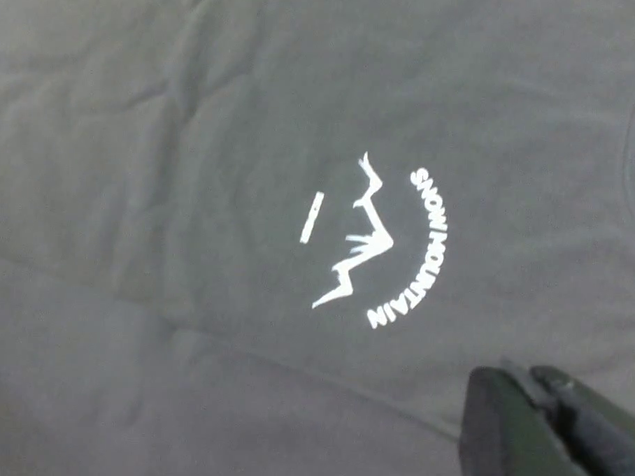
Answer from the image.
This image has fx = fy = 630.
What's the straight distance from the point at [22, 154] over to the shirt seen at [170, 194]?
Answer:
My estimate is 8.5 centimetres.
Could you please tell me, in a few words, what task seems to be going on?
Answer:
Handling or folding a garment
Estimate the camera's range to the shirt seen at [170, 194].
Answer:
It's about 33.5 centimetres away.
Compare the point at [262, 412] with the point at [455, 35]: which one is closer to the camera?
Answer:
The point at [262, 412] is closest.
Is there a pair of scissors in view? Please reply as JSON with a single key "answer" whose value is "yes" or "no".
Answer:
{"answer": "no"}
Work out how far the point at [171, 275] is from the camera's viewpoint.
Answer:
32.2 centimetres or so.
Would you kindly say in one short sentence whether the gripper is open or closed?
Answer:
The gripper appears to be closed.
